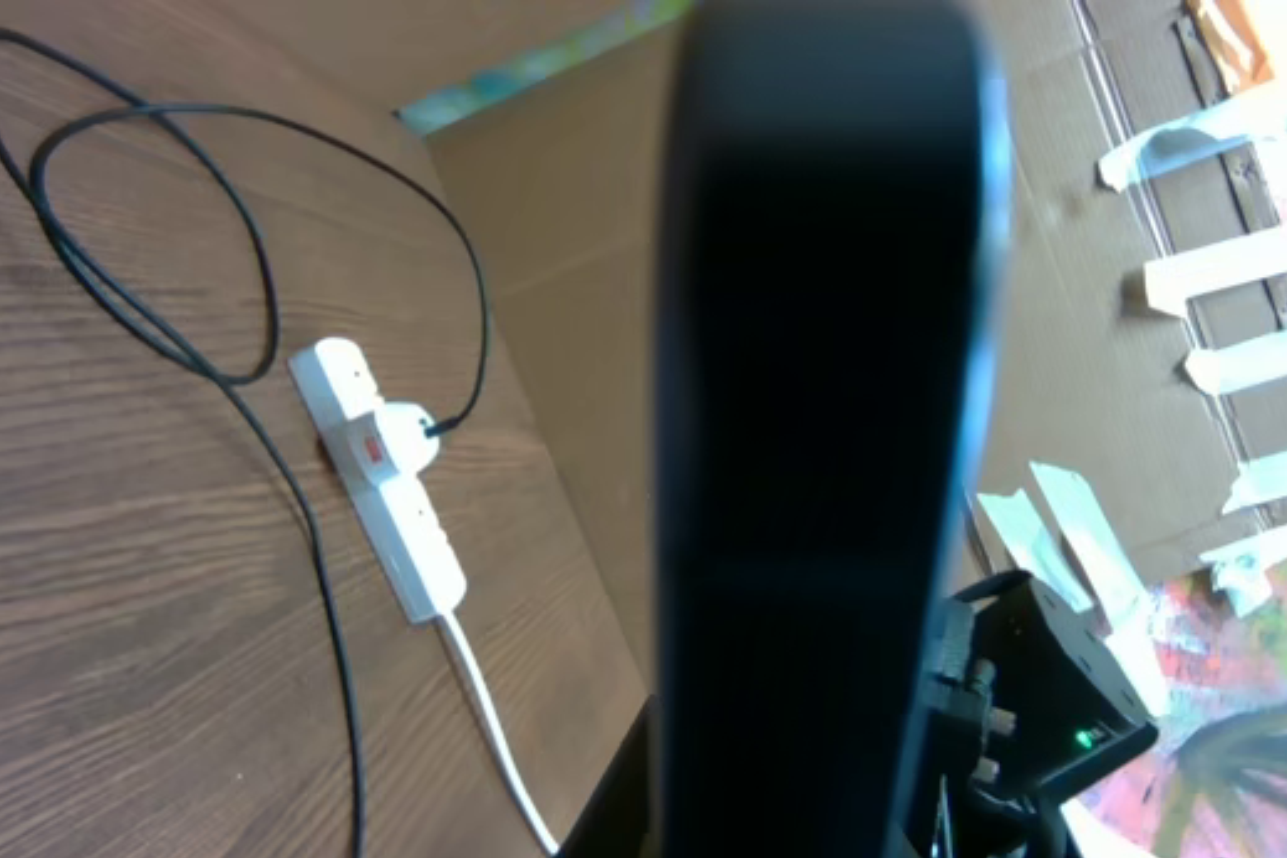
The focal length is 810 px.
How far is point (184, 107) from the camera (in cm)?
53.0
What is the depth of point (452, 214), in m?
0.964
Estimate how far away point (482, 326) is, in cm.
92.8
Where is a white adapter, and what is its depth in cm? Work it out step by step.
Position in the image: (383, 447)
Opposite edges: (333, 337), (458, 602)
Size in pixels = sqrt((458 - 333)^2 + (602 - 337)^2) = 293 px
Actual size ≈ 20.6 cm
Depth = focal length * actual size / size in pixels = 810 * 20.6 / 293 = 56.9 cm
